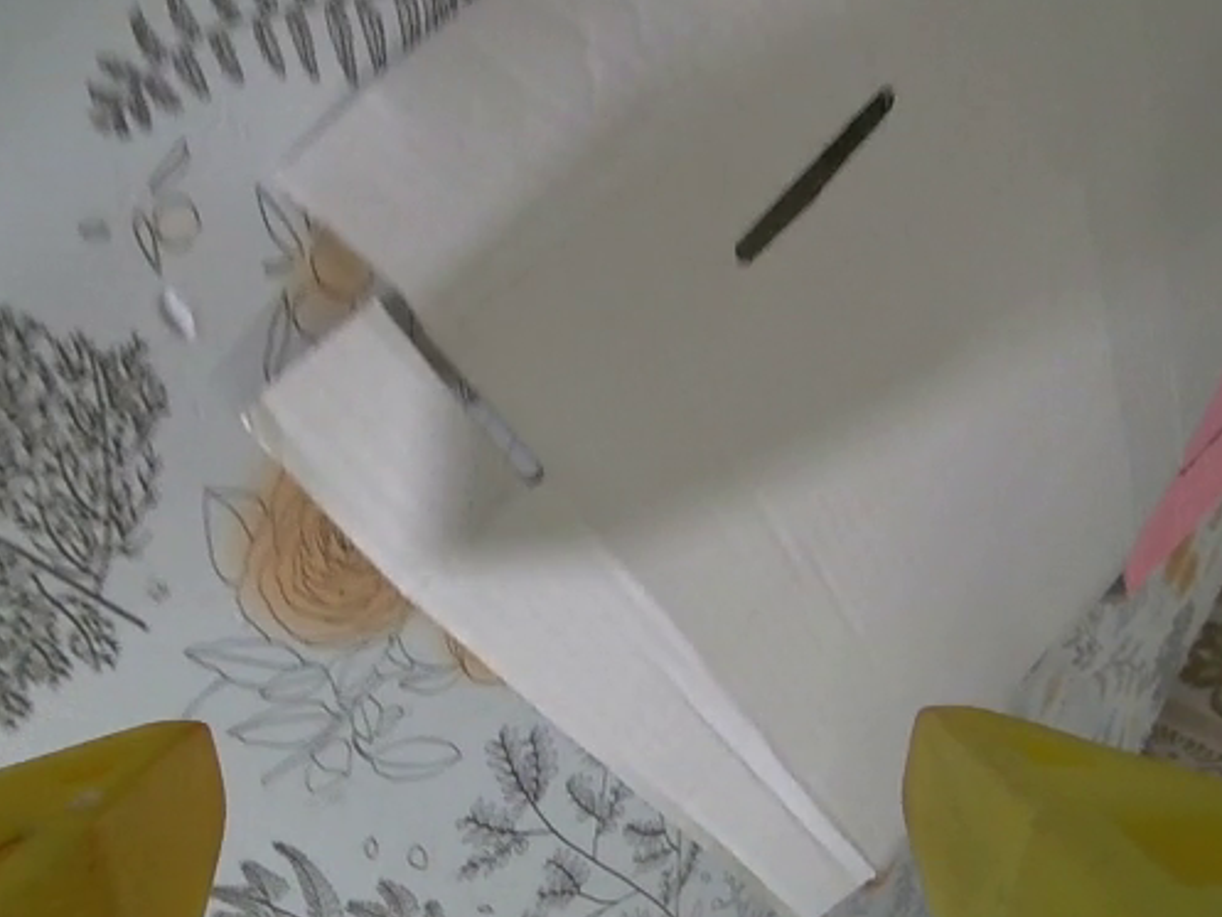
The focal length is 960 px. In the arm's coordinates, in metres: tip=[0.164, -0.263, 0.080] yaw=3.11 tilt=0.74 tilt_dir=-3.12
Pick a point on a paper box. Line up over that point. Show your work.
Paper box: at (861, 173)
Spot straight below the gripper: (253, 516)
Error right in the picture ≈ 0.097 m
Error up in the picture ≈ 0.041 m
Picture right, in the arm's axes = (cos(yaw), sin(yaw)) = (cos(3.11), sin(3.11)) = (-1.000, 0.032)
Picture up, in the arm's axes = (-sin(yaw), cos(yaw)) = (-0.032, -1.000)
Move = error right × picture right + error up × picture up = 0.097 × (-1.000, 0.032) + 0.041 × (-0.032, -1.000) = (-0.098, -0.038) m
Target = tip + move = (0.164, -0.263) + (-0.098, -0.038) = (0.066, -0.301) m
Distance to move = √((-0.098)² + (-0.038)²) = 0.105 m
Already lined up (within 0.02 m)? 0.105 ≥ 0.02, so no
